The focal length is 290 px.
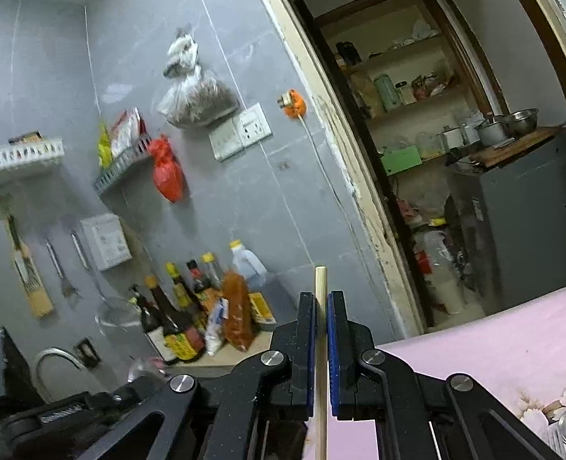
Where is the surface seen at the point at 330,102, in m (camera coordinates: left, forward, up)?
(-0.106, 0.633, 0.301)

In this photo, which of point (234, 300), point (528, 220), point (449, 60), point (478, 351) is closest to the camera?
point (478, 351)

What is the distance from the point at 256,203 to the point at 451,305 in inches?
54.62

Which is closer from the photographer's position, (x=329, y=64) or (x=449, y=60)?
(x=329, y=64)

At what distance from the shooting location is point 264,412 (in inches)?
2.58

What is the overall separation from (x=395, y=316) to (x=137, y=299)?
74.3 cm

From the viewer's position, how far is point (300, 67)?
2.036 ft

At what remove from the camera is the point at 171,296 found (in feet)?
2.801

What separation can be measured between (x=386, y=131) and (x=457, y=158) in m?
0.539

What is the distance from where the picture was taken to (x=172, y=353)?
755 millimetres

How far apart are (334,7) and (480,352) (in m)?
2.085

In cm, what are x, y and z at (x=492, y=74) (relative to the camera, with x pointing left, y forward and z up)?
(-119.8, 117.5, 92.4)

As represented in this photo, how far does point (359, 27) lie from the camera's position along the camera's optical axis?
5.369ft

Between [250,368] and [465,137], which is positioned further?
[465,137]

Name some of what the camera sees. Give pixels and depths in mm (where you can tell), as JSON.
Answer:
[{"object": "wooden chopstick", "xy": [321, 380]}, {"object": "pink cloth", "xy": [525, 347], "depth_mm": 278}]

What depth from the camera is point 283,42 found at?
611 millimetres

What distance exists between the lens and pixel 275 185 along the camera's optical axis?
72.1cm

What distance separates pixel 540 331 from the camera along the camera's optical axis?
0.278 metres
